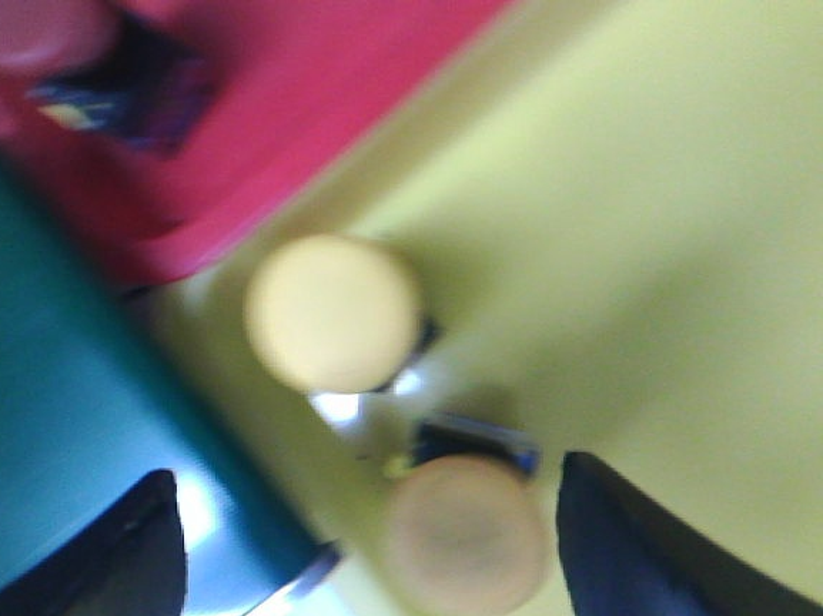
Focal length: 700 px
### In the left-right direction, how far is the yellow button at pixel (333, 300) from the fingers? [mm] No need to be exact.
Left: 9 millimeters

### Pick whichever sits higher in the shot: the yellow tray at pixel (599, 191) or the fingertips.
The yellow tray at pixel (599, 191)

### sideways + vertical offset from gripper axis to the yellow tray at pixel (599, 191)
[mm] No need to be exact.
Right: 76 millimeters, up: 32 millimeters

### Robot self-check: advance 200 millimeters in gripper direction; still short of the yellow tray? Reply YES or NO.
NO

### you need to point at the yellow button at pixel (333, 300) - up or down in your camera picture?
Up

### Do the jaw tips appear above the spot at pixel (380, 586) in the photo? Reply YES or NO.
YES

